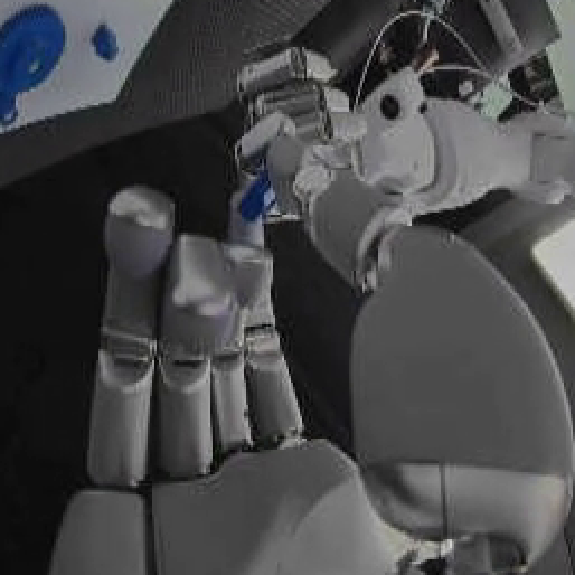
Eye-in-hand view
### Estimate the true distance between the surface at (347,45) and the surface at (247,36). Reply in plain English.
Around 86.2 cm, point to point.

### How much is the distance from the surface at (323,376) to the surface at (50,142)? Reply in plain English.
Around 131.8 cm.

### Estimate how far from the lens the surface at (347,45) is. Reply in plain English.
Estimated at 108.5 cm.

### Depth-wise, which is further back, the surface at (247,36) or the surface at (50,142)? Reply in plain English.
The surface at (247,36) lies farther out.

